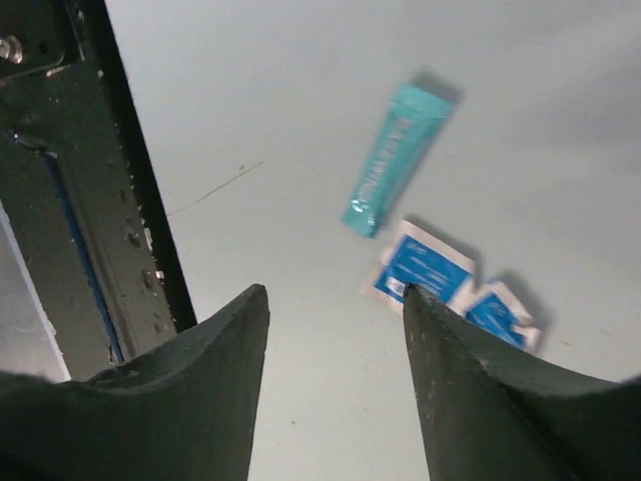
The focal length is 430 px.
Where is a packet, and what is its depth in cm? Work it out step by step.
Position in the image: (420, 261)
Edge pixels: (381, 255), (463, 302)
Size in pixels = sqrt((463 - 381)^2 + (302 - 255)^2) = 95 px
Real size ≈ 4.8 cm
Depth = focal length * real size / size in pixels = 430 * 4.8 / 95 = 21.7 cm
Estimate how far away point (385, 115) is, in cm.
20.3
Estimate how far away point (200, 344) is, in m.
0.090
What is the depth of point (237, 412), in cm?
10.3
